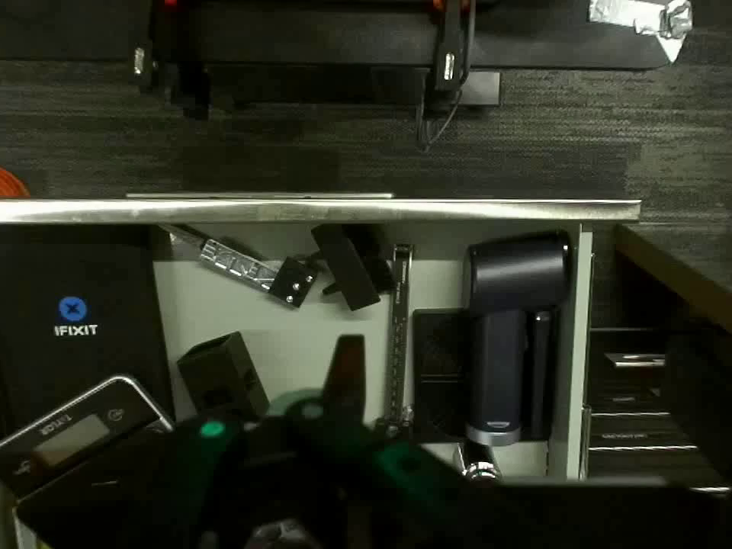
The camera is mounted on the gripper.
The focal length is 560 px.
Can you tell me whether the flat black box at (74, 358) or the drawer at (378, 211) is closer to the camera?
In this photo, of the flat black box at (74, 358) and the drawer at (378, 211), the one closer to the camera is the drawer.

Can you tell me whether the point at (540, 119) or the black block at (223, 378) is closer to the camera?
In this photo, of the point at (540, 119) and the black block at (223, 378), the one closer to the camera is the black block at (223, 378).

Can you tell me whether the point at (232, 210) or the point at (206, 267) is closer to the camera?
In this photo, of the point at (232, 210) and the point at (206, 267), the one closer to the camera is the point at (232, 210).

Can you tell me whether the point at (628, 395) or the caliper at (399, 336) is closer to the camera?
In this photo, of the point at (628, 395) and the caliper at (399, 336), the one closer to the camera is the caliper at (399, 336).

